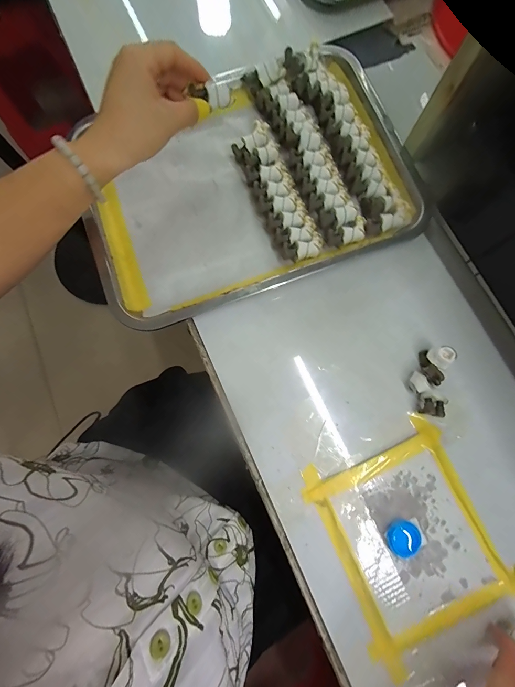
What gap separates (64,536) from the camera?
176mm

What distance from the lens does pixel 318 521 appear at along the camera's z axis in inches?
10.83

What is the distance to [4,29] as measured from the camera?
0.85 metres

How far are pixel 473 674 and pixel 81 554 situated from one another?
13.32 inches

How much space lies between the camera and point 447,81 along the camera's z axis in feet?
0.82

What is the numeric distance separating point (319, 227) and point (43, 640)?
37.0 centimetres

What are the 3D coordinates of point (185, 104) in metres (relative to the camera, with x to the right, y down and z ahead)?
(-0.065, -0.215, 0.264)

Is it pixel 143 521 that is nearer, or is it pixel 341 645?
pixel 143 521

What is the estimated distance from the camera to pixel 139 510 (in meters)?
0.23

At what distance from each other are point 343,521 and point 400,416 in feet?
0.37

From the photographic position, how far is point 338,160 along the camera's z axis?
12.79 inches

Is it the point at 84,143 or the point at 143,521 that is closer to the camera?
the point at 143,521

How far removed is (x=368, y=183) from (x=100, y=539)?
15.22 inches

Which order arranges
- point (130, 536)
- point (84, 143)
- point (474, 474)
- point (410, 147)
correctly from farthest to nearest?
point (410, 147) > point (474, 474) > point (84, 143) > point (130, 536)

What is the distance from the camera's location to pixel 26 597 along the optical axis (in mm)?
150

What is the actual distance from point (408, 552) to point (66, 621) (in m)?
0.27

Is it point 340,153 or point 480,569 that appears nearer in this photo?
point 480,569

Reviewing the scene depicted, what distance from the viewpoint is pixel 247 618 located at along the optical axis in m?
0.29

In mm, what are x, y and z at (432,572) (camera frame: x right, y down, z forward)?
(158, 207, 265)

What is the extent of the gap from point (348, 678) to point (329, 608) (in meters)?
0.05

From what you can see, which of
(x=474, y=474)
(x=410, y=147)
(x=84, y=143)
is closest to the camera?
(x=84, y=143)

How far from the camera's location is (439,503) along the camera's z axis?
27.4 centimetres

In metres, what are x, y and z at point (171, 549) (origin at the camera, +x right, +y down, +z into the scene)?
(-0.064, 0.153, 0.218)
